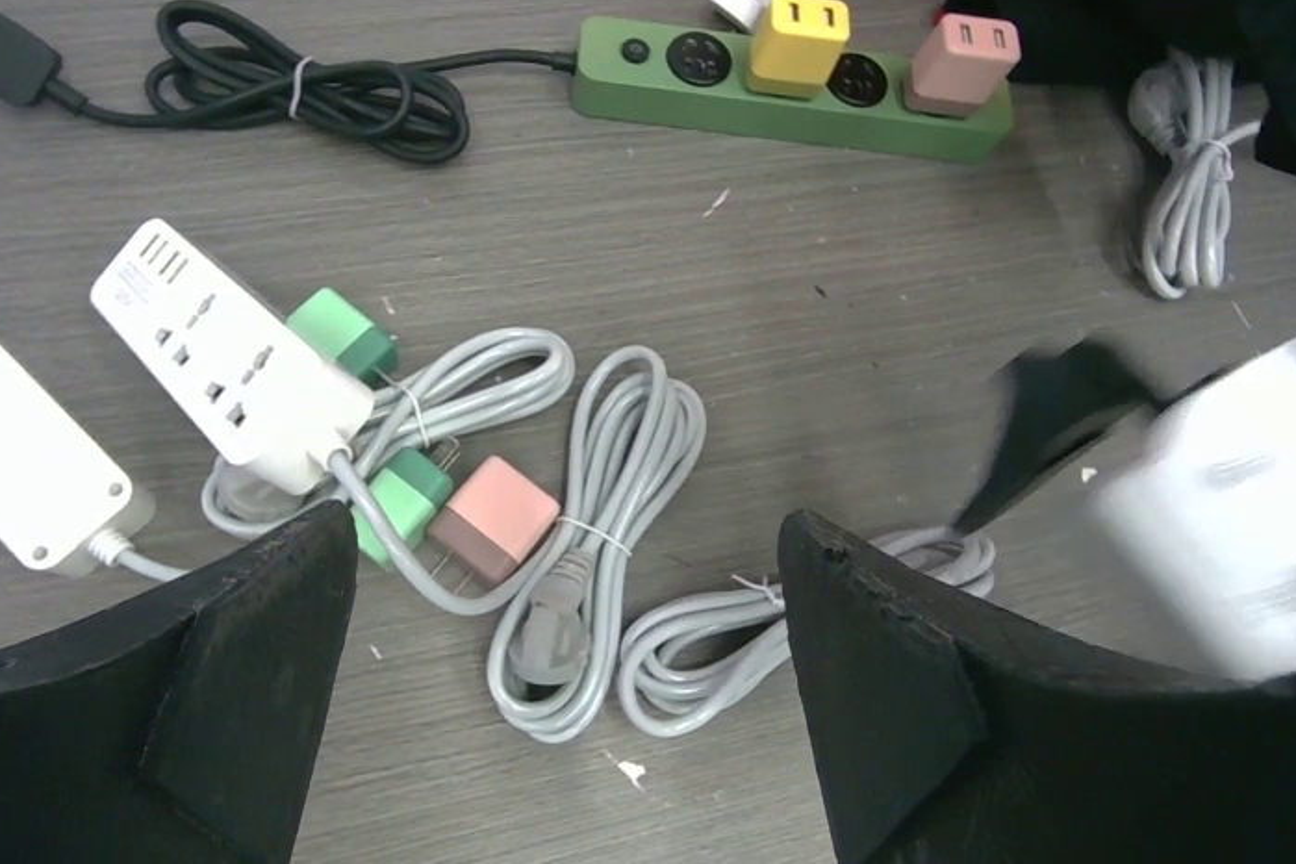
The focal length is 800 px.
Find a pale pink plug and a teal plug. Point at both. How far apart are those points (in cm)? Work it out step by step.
Pale pink plug: pixel (968, 56), depth: about 39.7 cm
Teal plug: pixel (325, 316), depth: about 36.6 cm
Gap across the image: about 33.9 cm
Depth gap = 39.7 - 36.6 = 3.1 cm
Total distance = sqrt(gap across the image^2 + depth gap^2) = sqrt(33.9^2 + 3.1^2) = 34.0 cm
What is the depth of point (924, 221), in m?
0.452
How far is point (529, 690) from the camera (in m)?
0.337
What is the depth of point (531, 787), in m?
0.339
